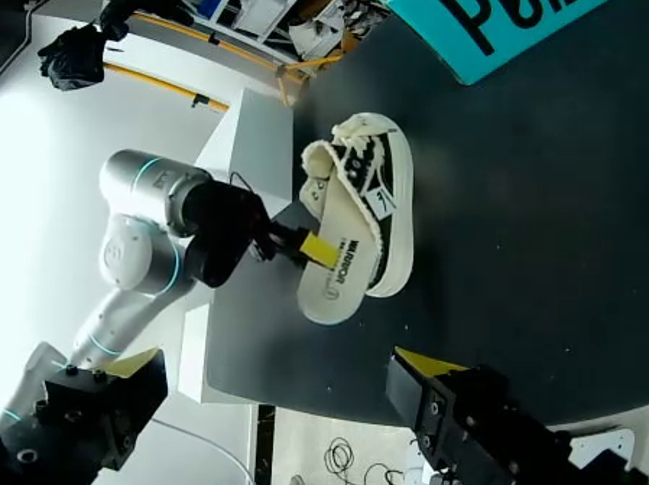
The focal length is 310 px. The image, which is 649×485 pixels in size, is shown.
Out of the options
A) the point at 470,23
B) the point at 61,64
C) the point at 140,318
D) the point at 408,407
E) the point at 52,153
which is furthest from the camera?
the point at 52,153

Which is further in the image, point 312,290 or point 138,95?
point 138,95

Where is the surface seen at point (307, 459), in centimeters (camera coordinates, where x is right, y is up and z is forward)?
(-4.8, -115.8, 132.6)

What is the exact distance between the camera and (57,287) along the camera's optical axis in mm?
1080

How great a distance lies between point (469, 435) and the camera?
52 mm

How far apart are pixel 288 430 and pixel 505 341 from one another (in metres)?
1.66

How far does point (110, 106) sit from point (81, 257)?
1033 millimetres

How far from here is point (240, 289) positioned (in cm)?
68.7

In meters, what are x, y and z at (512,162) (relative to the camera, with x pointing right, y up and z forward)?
(0.194, 0.080, 0.260)

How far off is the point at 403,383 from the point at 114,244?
40.9cm

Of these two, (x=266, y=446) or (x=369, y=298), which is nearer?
(x=369, y=298)

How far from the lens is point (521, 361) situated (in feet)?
0.68

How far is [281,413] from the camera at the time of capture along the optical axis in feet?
5.27

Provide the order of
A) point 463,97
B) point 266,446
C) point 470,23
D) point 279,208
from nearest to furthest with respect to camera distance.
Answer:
point 470,23, point 463,97, point 279,208, point 266,446

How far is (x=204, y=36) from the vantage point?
1.61 meters

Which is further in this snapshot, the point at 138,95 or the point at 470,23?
the point at 138,95

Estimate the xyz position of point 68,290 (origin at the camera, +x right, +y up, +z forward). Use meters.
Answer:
(-1.271, -0.244, 1.119)

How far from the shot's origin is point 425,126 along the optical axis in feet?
1.20

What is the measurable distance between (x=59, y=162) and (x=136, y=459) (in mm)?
1759

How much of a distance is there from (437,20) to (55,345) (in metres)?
1.78

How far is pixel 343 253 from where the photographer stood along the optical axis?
0.31 metres

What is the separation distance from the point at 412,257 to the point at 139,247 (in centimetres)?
34.8

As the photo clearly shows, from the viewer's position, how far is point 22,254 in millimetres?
982
